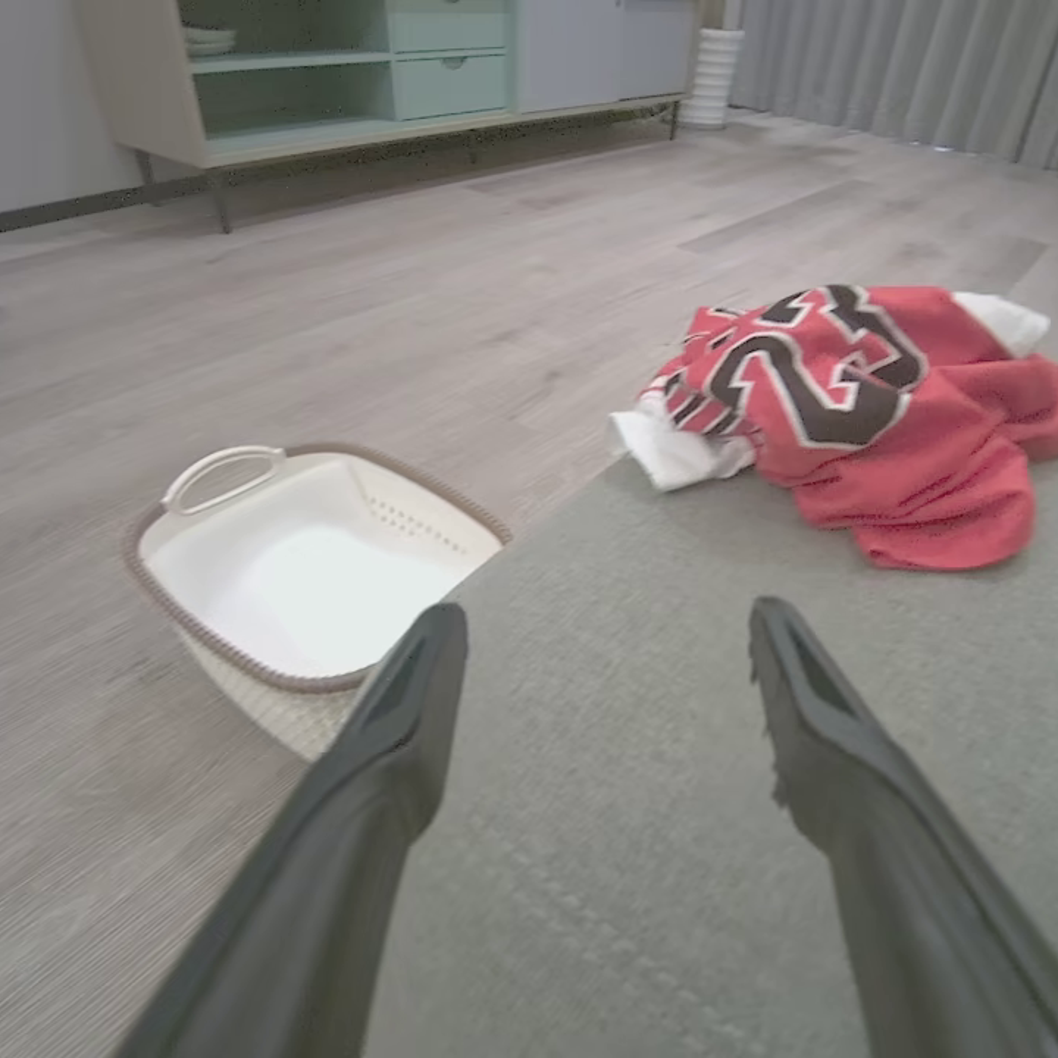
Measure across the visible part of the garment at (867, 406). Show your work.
Real span: about 15.2 cm
Edges: (684, 340), (1028, 464)
Apparent span = sqrt((1028 - 684)^2 + (464 - 340)^2) = 366 px
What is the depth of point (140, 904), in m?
0.513
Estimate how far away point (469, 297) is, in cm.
144.1
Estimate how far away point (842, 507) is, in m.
0.270
